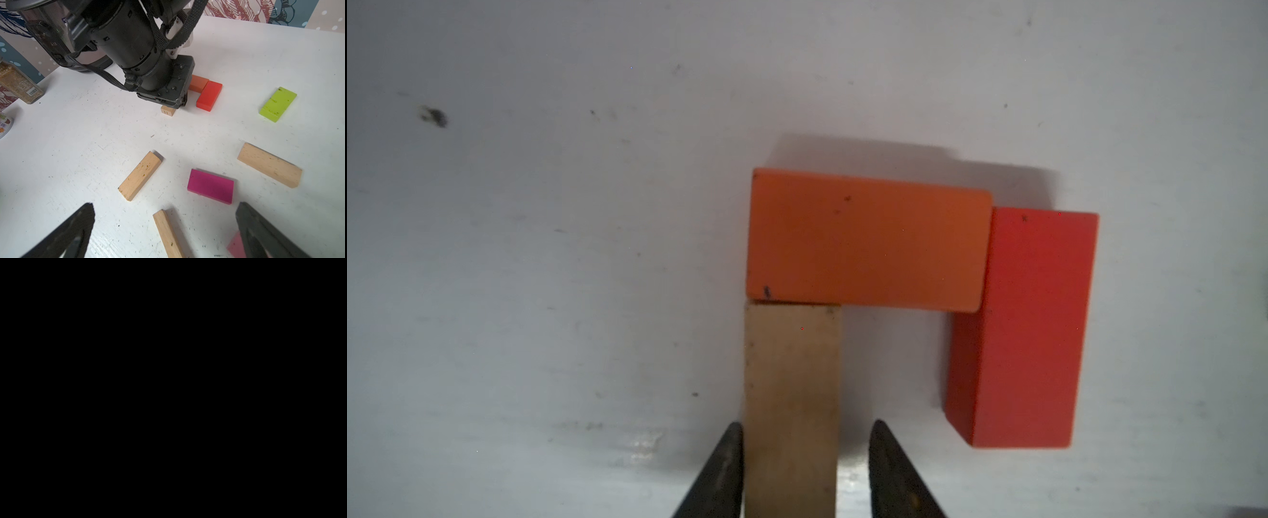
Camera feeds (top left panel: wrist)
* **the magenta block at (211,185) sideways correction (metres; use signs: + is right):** 0.06
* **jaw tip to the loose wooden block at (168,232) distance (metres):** 0.11
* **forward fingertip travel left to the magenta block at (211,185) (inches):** 3
